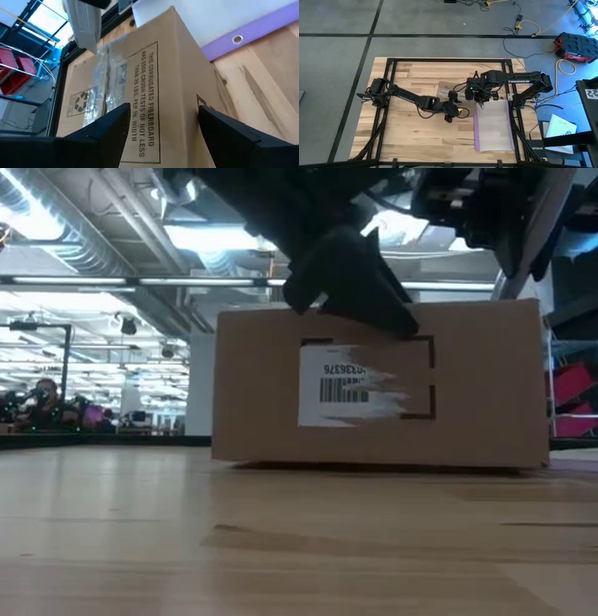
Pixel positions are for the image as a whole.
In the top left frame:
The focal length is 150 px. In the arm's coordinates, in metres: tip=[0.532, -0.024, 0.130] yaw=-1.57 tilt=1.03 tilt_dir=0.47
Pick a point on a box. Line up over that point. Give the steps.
Box: pixel (139, 93)
Spot straight below the gripper: (164, 111)
Offset right in the picture: about -0.015 m
Offset up in the picture: about 0.015 m
Picture right, in the arm's axes = (cos(yaw), sin(yaw)) = (cos(-1.57), sin(-1.57)) = (0.001, -1.000)
Picture up, in the arm's axes = (-sin(yaw), cos(yaw)) = (1.000, 0.001)
Move = offset right * picture right + offset up * picture up = -0.015 * (0.001, -1.000) + 0.015 * (1.000, 0.001) = (0.015, 0.015) m
Target = tip + move = (0.532, -0.024) + (0.015, 0.015) = (0.547, -0.009) m
Distance to move = sqrt(0.015^2 + 0.015^2) = 0.021 m
Already lined up (within 0.02 m)? 0.021 >= 0.02, so no
